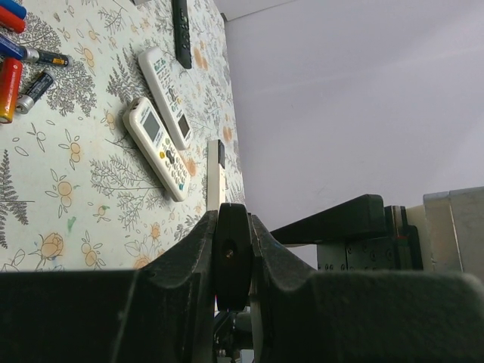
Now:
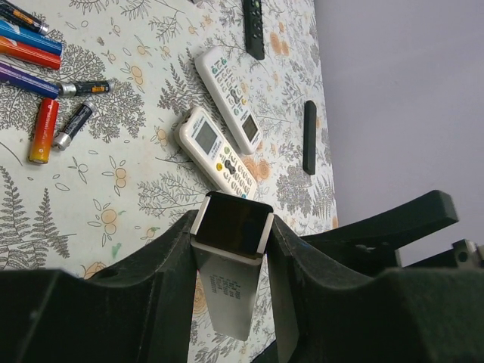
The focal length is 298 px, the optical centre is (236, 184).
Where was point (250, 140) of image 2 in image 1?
[184, 136]
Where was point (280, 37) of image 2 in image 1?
[201, 53]
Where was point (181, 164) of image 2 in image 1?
[126, 149]
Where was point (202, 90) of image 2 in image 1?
[142, 85]
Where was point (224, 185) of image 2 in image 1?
[166, 173]
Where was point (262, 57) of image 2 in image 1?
[189, 67]
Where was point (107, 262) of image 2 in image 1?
[64, 234]
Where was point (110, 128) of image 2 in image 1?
[65, 102]
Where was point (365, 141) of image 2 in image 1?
[269, 153]
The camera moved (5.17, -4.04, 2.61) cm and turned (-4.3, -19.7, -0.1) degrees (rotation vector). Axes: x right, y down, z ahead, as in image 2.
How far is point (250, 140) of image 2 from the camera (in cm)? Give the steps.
Same point in image 1: (184, 136)
Lens distortion: small
Corrected for the turn = (184, 136) rotated by (4.3, 19.7, 0.1) degrees = (288, 113)
Parallax in x = 288 - 250 = 38 px
Pixels from centre = 288 - 236 = 52 px
Depth = (focal length · move right - pixels from centre · move ahead) / parallax = (298 · 5.17 - 52 · 2.61) / 38 = (1540.66 - 135.72) / 38 = 1404.94 / 38 = 37.0 cm
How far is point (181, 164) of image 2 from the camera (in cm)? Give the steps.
Same point in image 1: (126, 149)
Lens distortion: small
Corrected for the turn = (126, 149) rotated by (4.3, 19.7, 0.1) degrees = (233, 129)
Parallax in x = 233 - 181 = 52 px
Pixels from centre = 233 - 236 = -3 px
Depth = (focal length · move right - pixels from centre · move ahead) / parallax = (298 · 5.17 - (-3) · 2.61) / 52 = (1540.66 - (-7.83)) / 52 = 1548.49 / 52 = 29.8 cm
